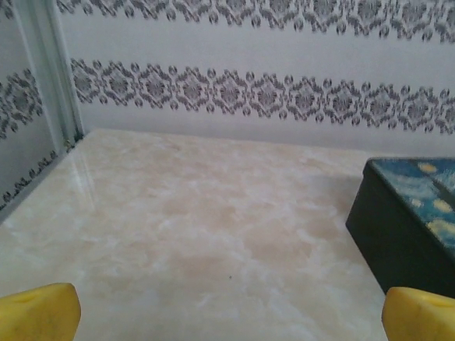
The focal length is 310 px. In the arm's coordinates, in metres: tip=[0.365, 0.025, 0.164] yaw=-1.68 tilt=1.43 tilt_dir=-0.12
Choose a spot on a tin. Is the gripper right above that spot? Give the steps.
Tin: at (428, 226)
Where the gripper would land: below the picture
Error right in the picture ≈ 0.157 m
Error up in the picture ≈ 0.121 m
Picture right, in the arm's axes = (cos(yaw), sin(yaw)) = (cos(-1.68), sin(-1.68)) = (-0.109, -0.994)
Picture up, in the arm's axes = (-sin(yaw), cos(yaw)) = (0.994, -0.109)
Move = error right × picture right + error up × picture up = 0.157 × (-0.109, -0.994) + 0.121 × (0.994, -0.109) = (0.103, -0.169) m
New position = tip + move = (0.365, 0.025) + (0.103, -0.169) = (0.468, -0.144) m
Distance to move = √(0.103² + (-0.169)²) = 0.198 m
Lined up (within 0.02 m)? 0.198 ≥ 0.02, so no
